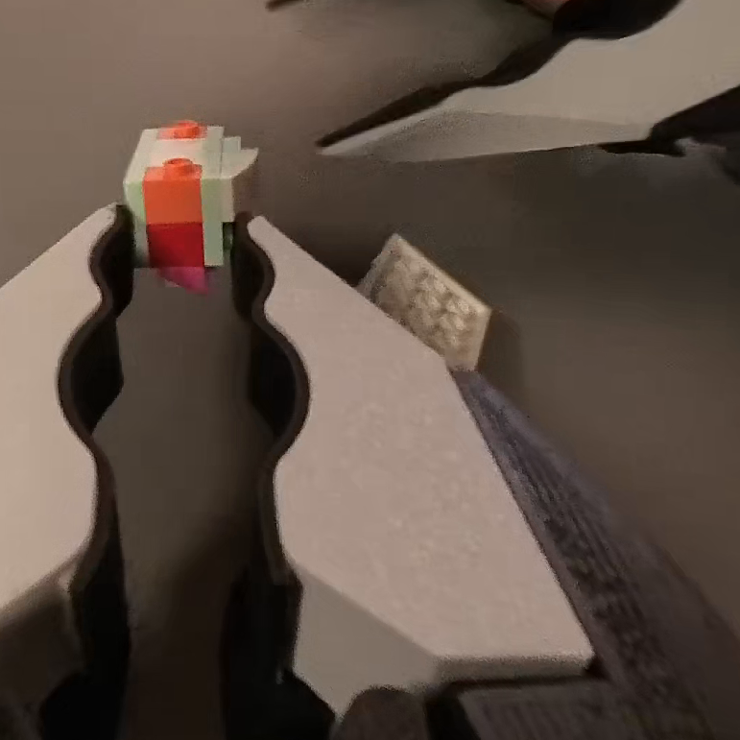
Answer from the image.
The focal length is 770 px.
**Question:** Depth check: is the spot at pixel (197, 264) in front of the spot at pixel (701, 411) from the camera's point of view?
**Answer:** yep

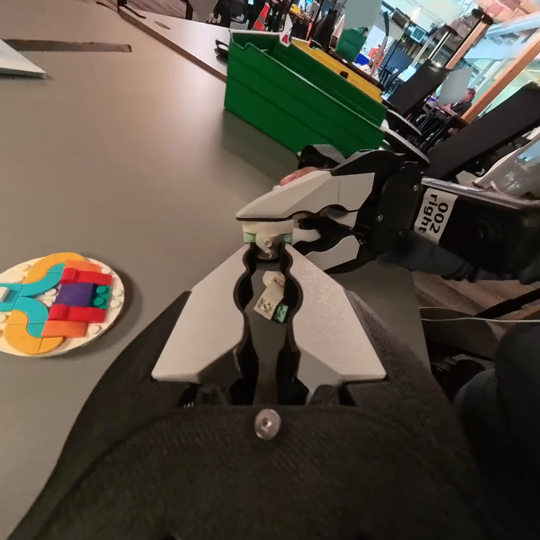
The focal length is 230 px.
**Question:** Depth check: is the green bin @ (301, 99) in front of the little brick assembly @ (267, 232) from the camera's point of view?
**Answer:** nope

